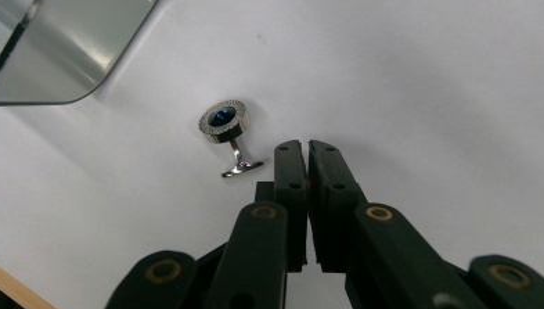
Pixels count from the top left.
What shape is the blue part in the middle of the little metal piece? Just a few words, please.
Round, like a disc

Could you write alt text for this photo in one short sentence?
A black robotic gripper points toward a small silver cufflink with a dark blue center on a white surface.

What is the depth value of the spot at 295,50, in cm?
11.0 centimeters

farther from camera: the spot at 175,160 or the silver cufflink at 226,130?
the spot at 175,160

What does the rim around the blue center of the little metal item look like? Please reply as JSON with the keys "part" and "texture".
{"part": "rim", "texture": "finely ridged or beaded"}

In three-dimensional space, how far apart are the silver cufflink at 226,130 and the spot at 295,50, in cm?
4.1 centimeters

